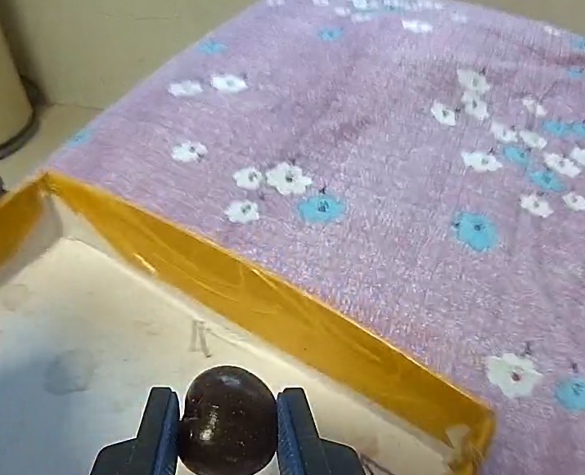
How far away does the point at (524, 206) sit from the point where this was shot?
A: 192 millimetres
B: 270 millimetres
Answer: B
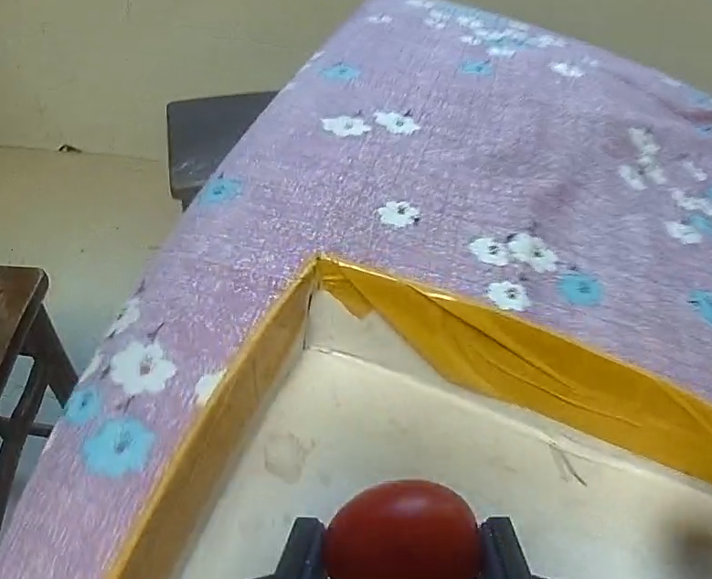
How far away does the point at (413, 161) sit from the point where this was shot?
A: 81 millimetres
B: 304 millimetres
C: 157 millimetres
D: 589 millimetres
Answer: B
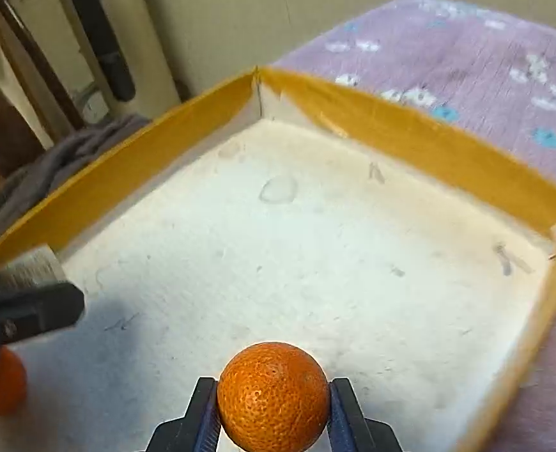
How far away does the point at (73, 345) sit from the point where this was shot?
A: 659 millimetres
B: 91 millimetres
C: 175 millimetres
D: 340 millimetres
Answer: C
